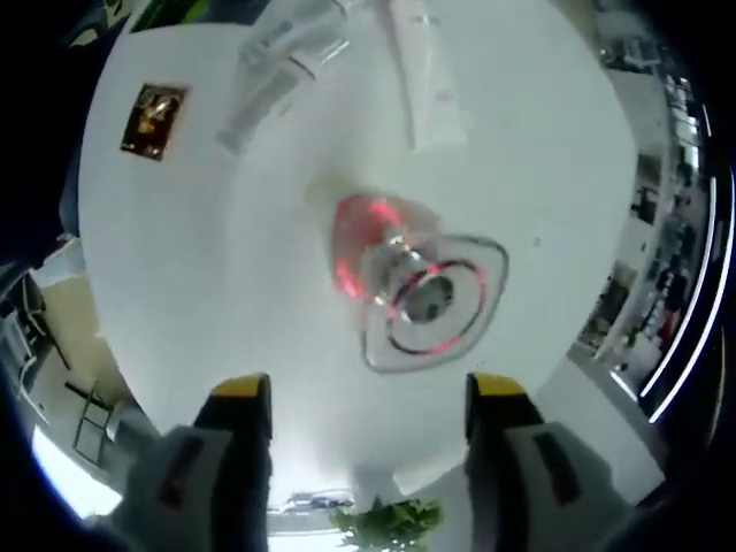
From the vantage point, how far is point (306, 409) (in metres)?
0.31

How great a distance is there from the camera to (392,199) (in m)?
0.21

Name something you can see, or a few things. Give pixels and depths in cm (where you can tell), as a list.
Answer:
- bottle (397,271)
- tube (423,71): 15.7 cm

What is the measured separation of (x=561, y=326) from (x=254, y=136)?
71.0cm

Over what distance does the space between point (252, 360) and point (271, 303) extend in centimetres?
8.8

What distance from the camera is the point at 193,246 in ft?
0.57

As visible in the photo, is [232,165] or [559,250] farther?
[559,250]

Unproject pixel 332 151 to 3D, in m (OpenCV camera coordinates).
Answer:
(-0.028, -0.098, 0.176)

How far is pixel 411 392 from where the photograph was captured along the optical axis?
1.189ft

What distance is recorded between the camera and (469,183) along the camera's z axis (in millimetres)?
222

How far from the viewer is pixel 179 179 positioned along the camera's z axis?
0.15 meters

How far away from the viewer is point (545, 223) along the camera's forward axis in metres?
0.28

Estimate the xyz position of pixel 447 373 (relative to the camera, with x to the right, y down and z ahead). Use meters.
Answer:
(0.136, 0.169, 0.367)

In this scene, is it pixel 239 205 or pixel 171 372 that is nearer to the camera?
pixel 239 205

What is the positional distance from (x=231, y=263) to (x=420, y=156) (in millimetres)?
196

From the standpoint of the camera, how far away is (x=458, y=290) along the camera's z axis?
28.2cm

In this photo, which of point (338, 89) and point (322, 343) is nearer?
point (338, 89)

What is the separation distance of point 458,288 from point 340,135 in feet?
0.71
